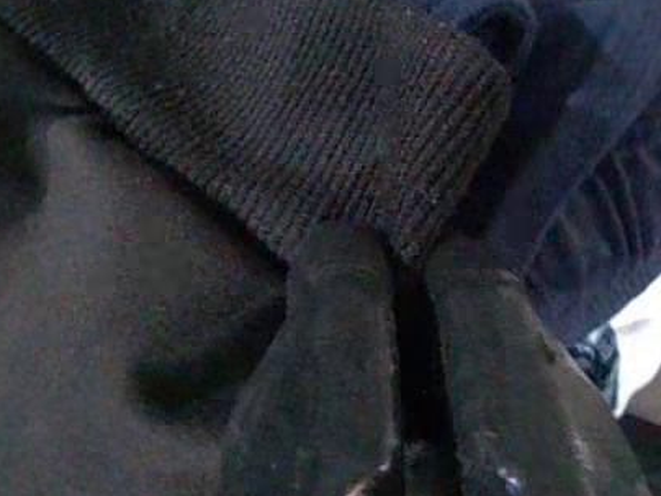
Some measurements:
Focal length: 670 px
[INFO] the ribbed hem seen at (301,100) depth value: 11 cm
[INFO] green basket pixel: Not in view
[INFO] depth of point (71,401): 10 cm
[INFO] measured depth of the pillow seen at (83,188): Pillow not visible
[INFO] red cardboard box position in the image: Red cardboard box not visible
